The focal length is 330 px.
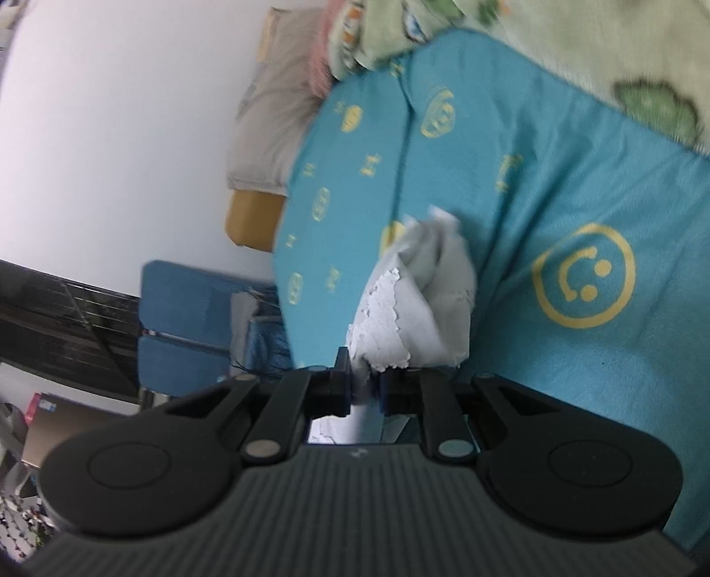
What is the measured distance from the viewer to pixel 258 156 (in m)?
1.005

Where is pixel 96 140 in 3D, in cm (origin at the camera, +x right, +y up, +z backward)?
(-108.7, 55.1, -94.2)

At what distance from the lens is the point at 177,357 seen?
56.63 inches

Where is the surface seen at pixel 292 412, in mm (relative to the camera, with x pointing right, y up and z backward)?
(-16, -31, -70)

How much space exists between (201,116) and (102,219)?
63.6 centimetres

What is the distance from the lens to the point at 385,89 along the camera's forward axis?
56.2 cm

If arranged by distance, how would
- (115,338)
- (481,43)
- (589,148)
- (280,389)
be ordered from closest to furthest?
(280,389) → (589,148) → (481,43) → (115,338)

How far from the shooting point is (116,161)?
3.340ft

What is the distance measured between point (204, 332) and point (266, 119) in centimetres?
101.4

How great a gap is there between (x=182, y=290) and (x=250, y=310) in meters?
0.418

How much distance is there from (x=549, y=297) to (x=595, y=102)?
0.168 m

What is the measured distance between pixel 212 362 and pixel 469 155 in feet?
5.063

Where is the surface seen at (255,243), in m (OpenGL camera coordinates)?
(-0.406, 0.124, -1.225)

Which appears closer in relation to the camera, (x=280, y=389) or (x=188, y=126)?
(x=280, y=389)

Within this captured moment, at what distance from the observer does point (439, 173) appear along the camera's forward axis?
14.84 inches

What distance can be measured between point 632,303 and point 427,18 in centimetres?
46.6

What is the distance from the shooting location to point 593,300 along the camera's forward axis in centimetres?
17.4

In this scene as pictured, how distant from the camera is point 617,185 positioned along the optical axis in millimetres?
173

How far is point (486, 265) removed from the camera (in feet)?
0.844

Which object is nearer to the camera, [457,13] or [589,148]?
[589,148]

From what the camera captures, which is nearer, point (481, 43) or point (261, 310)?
point (481, 43)

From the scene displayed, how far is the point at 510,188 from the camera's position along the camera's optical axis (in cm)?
25.6

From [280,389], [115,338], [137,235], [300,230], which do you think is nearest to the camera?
[280,389]
